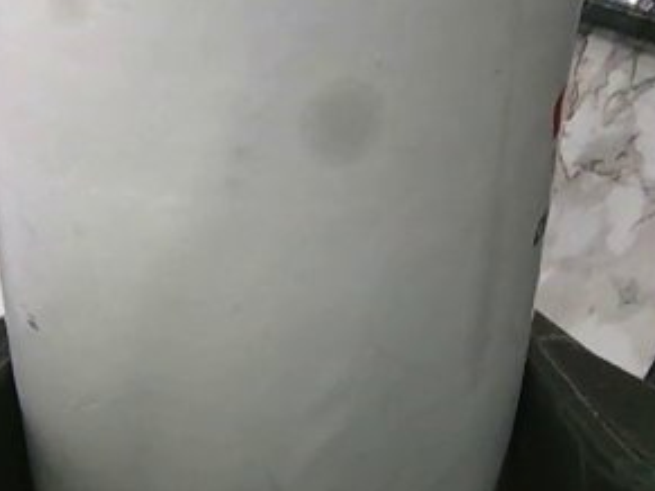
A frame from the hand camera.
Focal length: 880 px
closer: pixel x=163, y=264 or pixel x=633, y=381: pixel x=163, y=264
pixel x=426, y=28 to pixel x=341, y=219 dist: 0.7 inches
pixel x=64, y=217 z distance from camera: 3.0 inches
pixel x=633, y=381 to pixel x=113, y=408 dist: 2.3 inches
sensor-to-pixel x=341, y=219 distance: 2.9 inches
